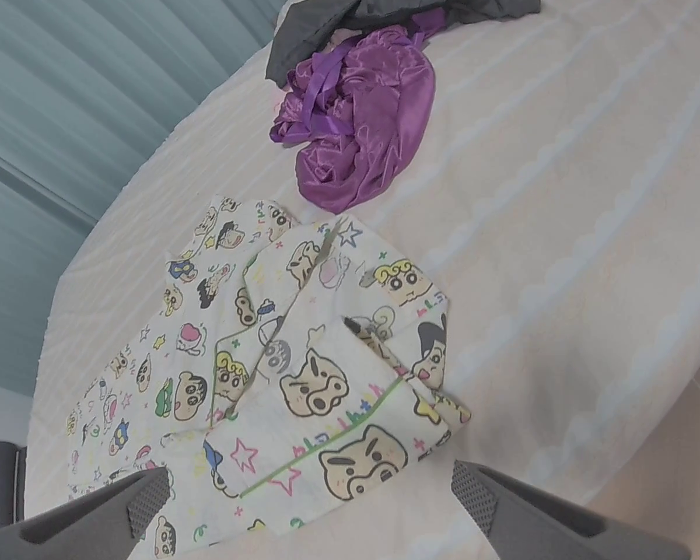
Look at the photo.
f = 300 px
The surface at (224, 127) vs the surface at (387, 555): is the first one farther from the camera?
Yes
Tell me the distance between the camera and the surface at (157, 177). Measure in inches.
About 30.7 inches
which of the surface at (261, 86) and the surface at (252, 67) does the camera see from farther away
The surface at (252, 67)
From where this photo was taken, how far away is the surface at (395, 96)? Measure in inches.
About 13.5 inches
